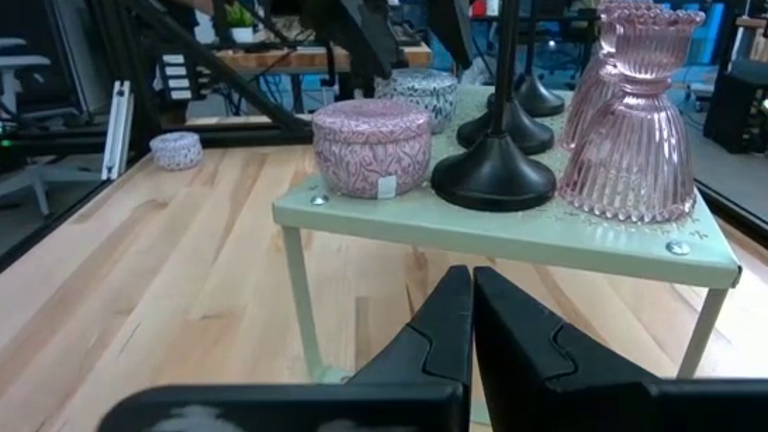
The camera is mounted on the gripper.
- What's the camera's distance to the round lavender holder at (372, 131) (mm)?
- ~218 mm
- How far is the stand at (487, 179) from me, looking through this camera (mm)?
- ~229 mm
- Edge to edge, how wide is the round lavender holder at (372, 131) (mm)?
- ~58 mm
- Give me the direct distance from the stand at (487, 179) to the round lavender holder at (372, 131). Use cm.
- ~6.1 cm
